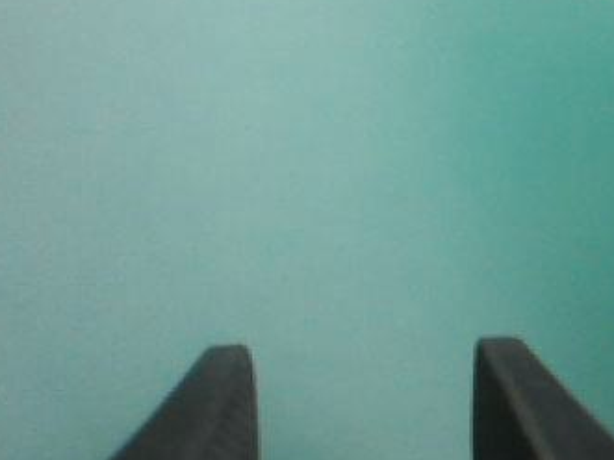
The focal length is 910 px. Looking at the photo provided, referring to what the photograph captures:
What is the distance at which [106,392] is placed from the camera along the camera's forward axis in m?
0.313

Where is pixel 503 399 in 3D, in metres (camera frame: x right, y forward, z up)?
(0.021, 0.099, -0.018)

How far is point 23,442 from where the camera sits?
0.953ft

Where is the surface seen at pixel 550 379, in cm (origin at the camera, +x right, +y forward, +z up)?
(2.7, 10.1, -1.6)

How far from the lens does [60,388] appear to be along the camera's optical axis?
11.99 inches

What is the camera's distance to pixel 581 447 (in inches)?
3.48

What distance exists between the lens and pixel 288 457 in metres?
0.347

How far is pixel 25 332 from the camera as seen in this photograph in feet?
1.000

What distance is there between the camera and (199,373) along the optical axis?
10.9cm

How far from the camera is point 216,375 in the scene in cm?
10.8

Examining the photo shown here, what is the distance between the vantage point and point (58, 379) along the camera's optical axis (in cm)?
30.5
